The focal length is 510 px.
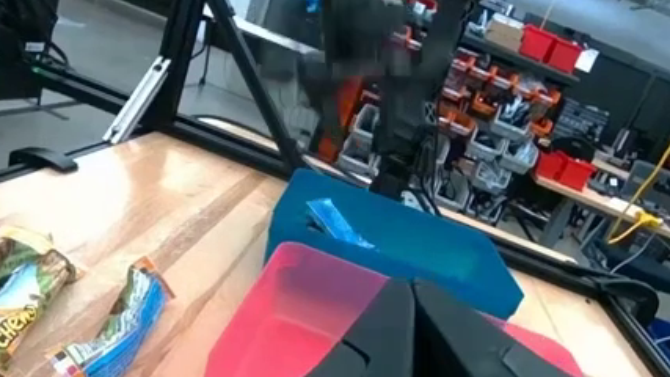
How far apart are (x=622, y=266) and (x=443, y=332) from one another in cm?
294.4

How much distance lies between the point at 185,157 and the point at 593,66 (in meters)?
3.96

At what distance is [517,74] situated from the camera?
2.13 metres

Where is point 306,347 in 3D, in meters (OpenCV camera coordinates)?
(-0.023, 0.129, 0.407)

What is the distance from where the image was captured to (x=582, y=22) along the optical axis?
431.7 cm

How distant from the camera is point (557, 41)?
2.09 m

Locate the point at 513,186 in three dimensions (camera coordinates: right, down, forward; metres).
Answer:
(0.809, -0.009, 2.257)

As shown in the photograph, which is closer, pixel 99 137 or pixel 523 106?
pixel 99 137

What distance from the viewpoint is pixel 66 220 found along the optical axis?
18.27 inches

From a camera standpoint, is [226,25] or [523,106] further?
[523,106]

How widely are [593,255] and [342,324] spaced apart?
286.4 centimetres

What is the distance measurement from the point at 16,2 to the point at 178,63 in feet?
0.84

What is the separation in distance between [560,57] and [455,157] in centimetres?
60.0

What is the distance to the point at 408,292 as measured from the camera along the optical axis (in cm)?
9.3

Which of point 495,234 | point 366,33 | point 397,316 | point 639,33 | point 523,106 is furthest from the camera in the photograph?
point 639,33

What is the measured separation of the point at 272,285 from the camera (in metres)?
0.40

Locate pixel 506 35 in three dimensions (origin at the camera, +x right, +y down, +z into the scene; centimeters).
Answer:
(71.2, -63.4, 209.8)

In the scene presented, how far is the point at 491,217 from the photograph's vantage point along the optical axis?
2.28 metres

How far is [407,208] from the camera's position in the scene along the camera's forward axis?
0.63 m

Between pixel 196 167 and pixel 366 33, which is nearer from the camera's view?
pixel 366 33

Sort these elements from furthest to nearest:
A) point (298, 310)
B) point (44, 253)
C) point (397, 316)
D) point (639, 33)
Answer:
point (639, 33)
point (298, 310)
point (44, 253)
point (397, 316)

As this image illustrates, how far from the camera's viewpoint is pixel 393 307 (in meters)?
0.09

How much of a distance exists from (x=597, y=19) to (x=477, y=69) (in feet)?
9.45
